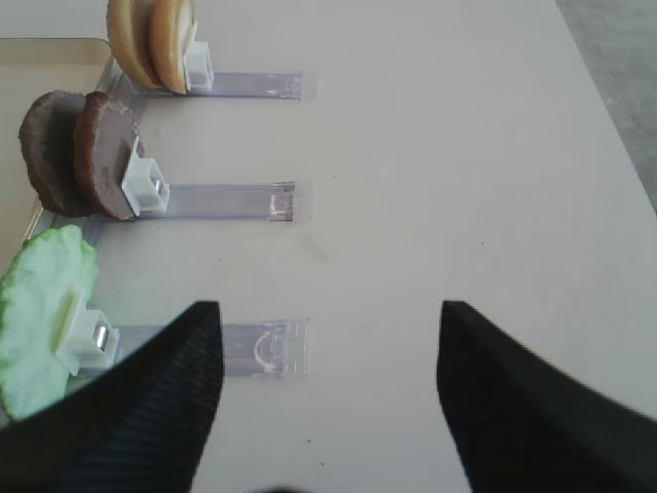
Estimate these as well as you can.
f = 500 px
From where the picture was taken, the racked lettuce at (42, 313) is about 27.4 centimeters away.
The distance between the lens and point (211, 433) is 30.2 centimeters.
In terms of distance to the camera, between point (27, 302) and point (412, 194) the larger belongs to point (412, 194).
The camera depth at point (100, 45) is 51.2 centimeters.
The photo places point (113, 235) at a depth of 38.9 centimeters.
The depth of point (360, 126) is 46.3 centimeters.
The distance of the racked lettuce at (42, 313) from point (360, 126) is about 29.9 centimeters.
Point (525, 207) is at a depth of 40.7 centimeters.
